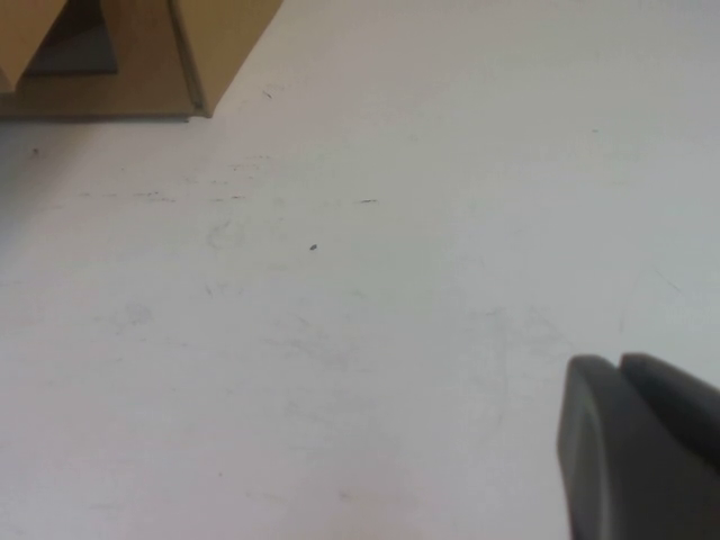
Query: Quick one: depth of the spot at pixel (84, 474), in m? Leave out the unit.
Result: 0.27
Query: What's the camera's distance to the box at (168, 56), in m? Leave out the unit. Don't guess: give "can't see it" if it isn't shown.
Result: 0.46
